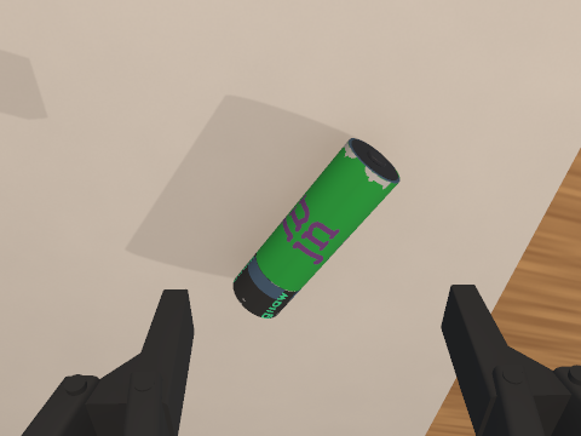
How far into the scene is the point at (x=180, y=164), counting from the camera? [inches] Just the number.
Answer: 7.1
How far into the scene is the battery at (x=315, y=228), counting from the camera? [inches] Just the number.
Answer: 7.0
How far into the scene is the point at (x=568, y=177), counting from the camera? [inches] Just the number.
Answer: 7.8
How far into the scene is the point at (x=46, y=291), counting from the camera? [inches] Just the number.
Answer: 8.3
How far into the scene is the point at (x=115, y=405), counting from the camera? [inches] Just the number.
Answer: 4.7
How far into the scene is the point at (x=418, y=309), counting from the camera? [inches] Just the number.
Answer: 9.2
